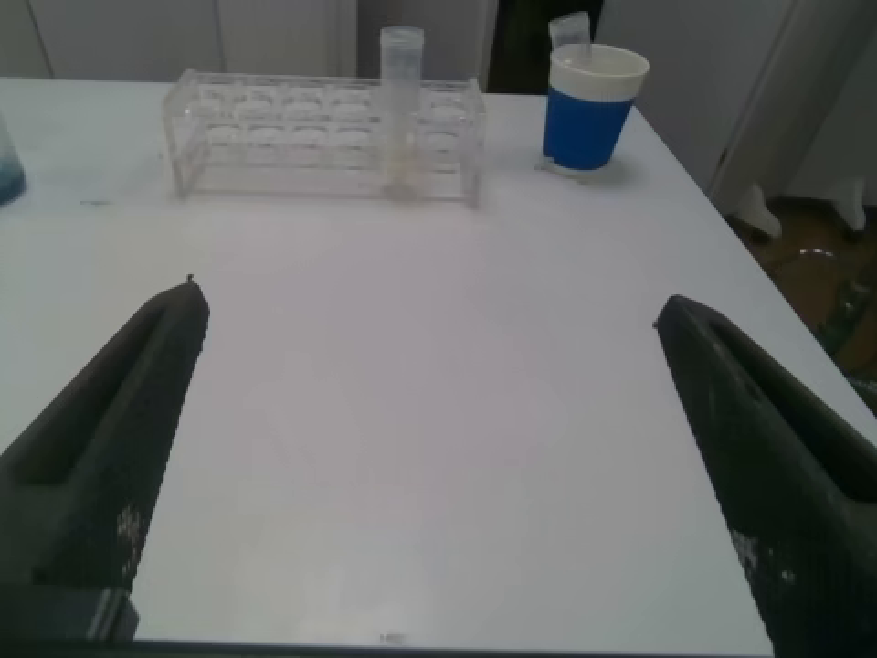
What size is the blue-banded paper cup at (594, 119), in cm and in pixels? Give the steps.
Physical span ≈ 10.5 cm
Endpoints: (589, 171), (602, 45)
Span in the image = √((602 - 589)² + (171 - 45)²) = 127 px
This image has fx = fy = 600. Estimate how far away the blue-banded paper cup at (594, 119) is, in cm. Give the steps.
Depth = focal length · physical span / span in the image = 600 · 10.5 / 127 = 49.6 cm
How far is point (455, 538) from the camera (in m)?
0.265
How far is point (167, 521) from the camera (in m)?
0.267
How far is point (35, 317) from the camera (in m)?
0.364
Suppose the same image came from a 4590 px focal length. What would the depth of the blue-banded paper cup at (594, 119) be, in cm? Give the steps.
Depth = focal length · physical span / span in the image = 4590 · 10.5 / 127 = 379.5 cm
